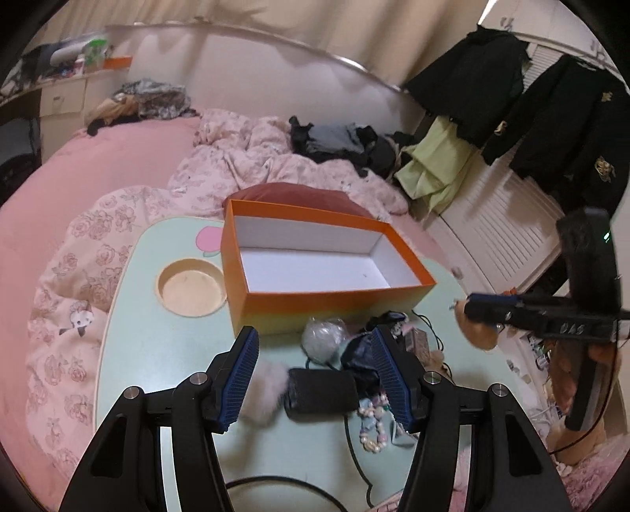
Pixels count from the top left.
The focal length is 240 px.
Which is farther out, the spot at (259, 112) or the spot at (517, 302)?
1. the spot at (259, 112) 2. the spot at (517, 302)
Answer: 1
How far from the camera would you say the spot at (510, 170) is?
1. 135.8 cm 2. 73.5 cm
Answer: 2
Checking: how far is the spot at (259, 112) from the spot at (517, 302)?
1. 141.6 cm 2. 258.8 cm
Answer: 1
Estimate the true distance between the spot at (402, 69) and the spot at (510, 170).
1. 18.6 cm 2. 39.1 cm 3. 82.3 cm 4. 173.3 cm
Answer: 3
